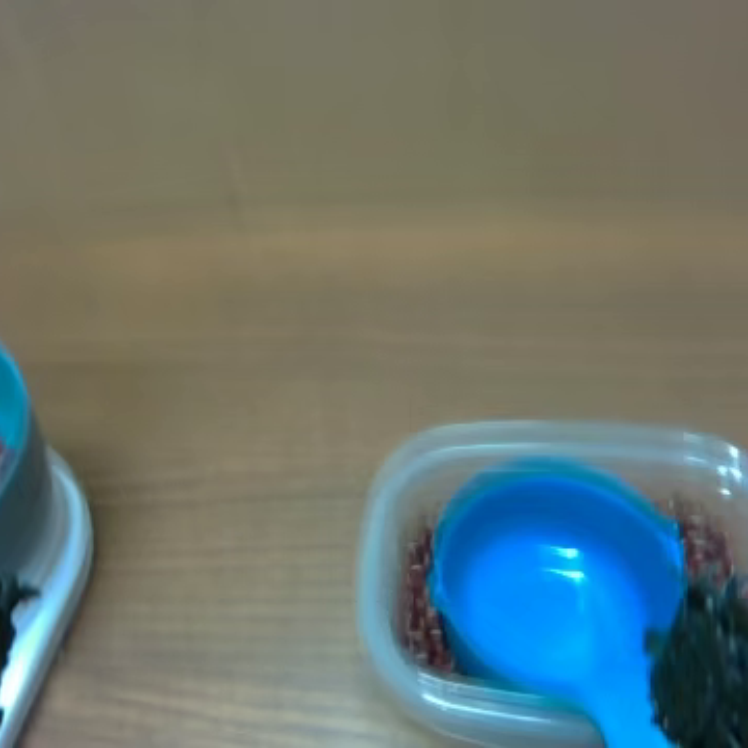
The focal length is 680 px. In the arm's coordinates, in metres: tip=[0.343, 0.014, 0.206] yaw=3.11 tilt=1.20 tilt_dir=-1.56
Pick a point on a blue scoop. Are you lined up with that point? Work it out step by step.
Blue scoop: pixel (555, 578)
Going straight down, the gripper lands: below the picture
Error right in the picture ≈ 0.070 m
Error up in the picture ≈ 0.093 m
Picture right, in the arm's axes = (cos(yaw), sin(yaw)) = (cos(3.11), sin(3.11)) = (-1.000, 0.032)
Picture up, in the arm's axes = (-sin(yaw), cos(yaw)) = (-0.032, -1.000)
Move = error right × picture right + error up × picture up = 0.070 × (-1.000, 0.032) + 0.093 × (-0.032, -1.000) = (-0.073, -0.091) m
Target = tip + move = (0.343, 0.014) + (-0.073, -0.091) = (0.270, -0.077) m
Distance to move = √((-0.073)² + (-0.091)²) = 0.117 m
Lined up (within 0.02 m)? 0.117 ≥ 0.02, so no
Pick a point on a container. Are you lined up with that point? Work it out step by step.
Container: pixel (676, 464)
Going straight down, the gripper lands: below the picture
Error right in the picture ≈ 0.120 m
Error up in the picture ≈ 0.123 m
Picture right, in the arm's axes = (cos(yaw), sin(yaw)) = (cos(3.11), sin(3.11)) = (-1.000, 0.032)
Picture up, in the arm's axes = (-sin(yaw), cos(yaw)) = (-0.032, -1.000)
Move = error right × picture right + error up × picture up = 0.120 × (-1.000, 0.032) + 0.123 × (-0.032, -1.000) = (-0.124, -0.119) m
Target = tip + move = (0.343, 0.014) + (-0.124, -0.119) = (0.219, -0.105) m
Distance to move = √((-0.124)² + (-0.119)²) = 0.172 m
Lined up (within 0.02 m)? 0.172 ≥ 0.02, so no
